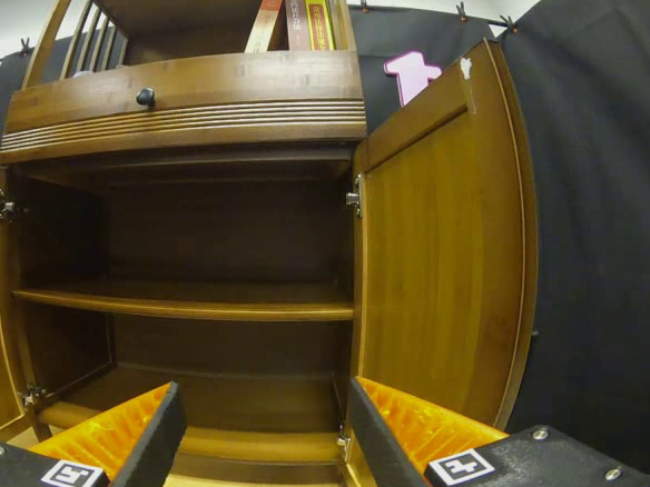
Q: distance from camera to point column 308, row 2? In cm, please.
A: 58.6
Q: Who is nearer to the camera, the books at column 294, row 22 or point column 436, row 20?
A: books at column 294, row 22
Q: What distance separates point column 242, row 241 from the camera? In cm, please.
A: 80.9
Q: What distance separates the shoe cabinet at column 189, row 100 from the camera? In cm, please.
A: 40.8
